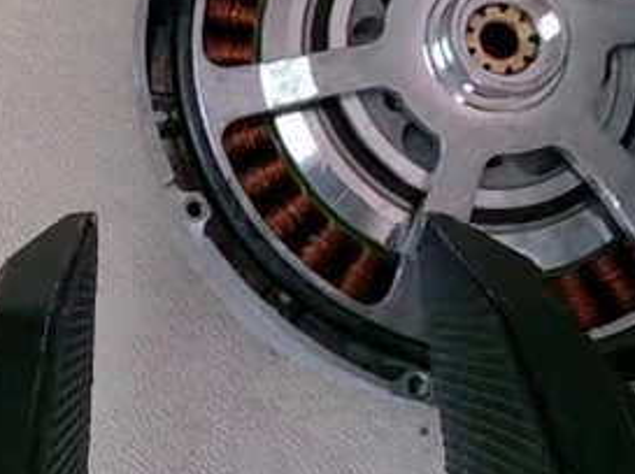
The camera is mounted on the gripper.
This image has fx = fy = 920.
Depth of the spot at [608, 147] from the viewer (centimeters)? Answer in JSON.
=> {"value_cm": 12.3}
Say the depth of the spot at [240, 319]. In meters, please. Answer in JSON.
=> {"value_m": 0.127}
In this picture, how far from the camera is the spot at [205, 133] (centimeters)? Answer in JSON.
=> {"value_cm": 11.9}
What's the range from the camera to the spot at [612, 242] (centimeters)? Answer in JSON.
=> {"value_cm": 12.7}
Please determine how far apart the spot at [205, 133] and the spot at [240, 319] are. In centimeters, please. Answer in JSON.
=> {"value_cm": 2.6}
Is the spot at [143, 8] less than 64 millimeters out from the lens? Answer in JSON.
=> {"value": false}
